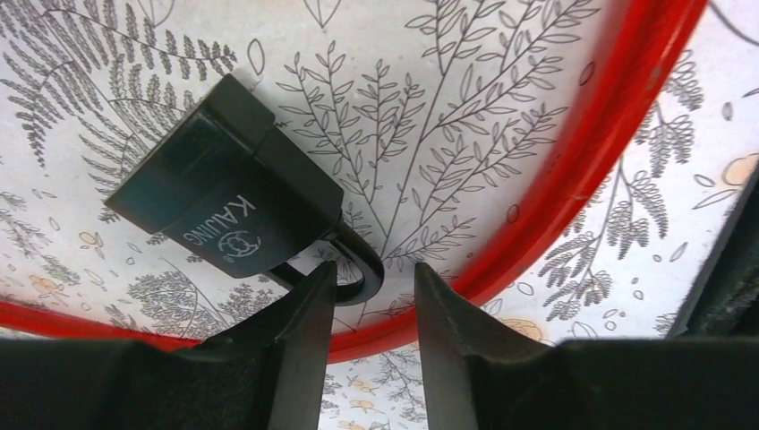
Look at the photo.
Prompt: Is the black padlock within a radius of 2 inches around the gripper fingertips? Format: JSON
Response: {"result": false}

